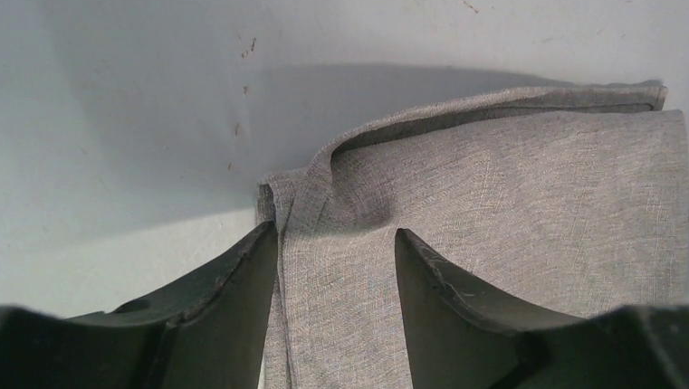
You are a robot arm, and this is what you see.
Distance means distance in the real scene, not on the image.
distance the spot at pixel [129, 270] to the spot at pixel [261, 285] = 0.065 m.
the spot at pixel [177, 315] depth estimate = 0.067 m.
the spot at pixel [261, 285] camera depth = 0.119 m.
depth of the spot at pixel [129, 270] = 0.149 m.
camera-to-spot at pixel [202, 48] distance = 0.134 m.
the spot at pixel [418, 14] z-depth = 0.161 m.
